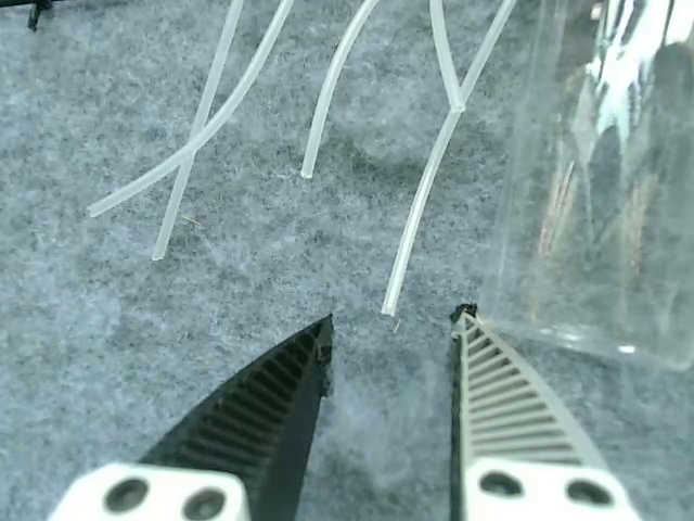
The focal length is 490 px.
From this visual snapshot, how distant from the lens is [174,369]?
0.470ft

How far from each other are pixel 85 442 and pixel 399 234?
11.2 cm

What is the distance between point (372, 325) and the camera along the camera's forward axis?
0.442 feet

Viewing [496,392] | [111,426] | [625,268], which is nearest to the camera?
[496,392]

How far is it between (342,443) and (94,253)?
0.093 meters

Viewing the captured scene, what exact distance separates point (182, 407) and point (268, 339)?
0.033 metres

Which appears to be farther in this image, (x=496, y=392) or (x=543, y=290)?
(x=543, y=290)

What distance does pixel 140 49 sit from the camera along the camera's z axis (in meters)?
0.150

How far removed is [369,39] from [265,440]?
0.109m

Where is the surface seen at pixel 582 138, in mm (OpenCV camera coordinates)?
(62, -32, 129)

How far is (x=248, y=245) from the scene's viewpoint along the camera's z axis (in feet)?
0.464

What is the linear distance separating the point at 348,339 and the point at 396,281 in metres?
0.021

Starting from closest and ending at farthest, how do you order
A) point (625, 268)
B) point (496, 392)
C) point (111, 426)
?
point (496, 392) → point (625, 268) → point (111, 426)

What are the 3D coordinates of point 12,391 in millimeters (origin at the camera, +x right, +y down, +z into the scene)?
(-103, 41, 151)

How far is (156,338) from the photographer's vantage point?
0.145m

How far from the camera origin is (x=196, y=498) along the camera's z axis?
73 mm

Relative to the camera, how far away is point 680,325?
0.123 metres

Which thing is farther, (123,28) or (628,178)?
(123,28)

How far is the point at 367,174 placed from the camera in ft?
0.450

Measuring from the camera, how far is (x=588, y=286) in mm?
127

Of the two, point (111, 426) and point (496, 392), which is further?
point (111, 426)

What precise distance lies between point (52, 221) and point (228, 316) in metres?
0.064

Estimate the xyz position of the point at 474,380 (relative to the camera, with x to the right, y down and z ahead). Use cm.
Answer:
(2.7, 2.5, 10.3)
